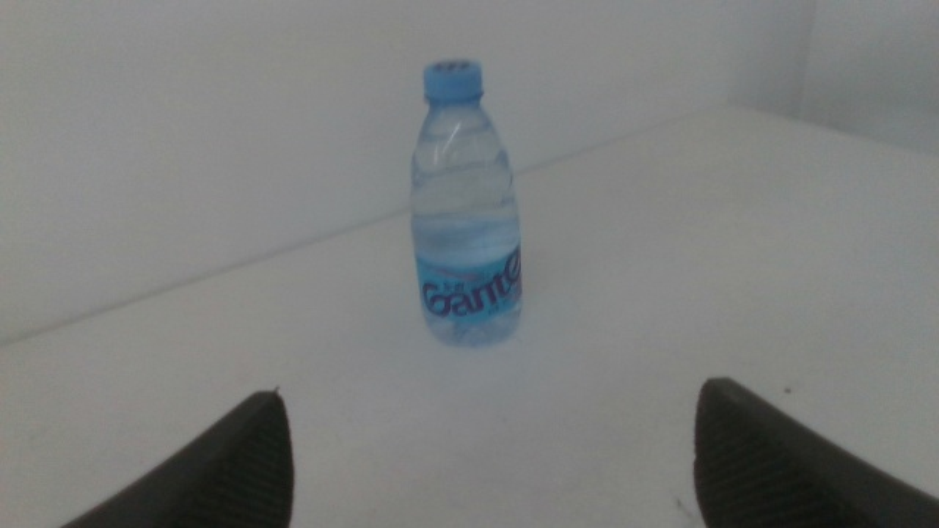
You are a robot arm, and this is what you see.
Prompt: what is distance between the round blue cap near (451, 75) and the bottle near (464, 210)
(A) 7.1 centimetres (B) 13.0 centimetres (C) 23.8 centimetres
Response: A

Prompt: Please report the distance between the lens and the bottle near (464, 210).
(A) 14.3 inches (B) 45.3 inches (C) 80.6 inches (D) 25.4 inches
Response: A

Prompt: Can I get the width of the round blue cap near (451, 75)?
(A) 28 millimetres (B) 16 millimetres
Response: A

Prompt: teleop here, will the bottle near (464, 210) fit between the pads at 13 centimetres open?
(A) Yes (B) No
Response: A

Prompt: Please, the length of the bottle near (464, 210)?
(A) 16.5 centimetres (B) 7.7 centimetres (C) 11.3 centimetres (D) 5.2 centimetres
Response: A

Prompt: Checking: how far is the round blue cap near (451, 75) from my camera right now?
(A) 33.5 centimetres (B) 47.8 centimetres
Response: A

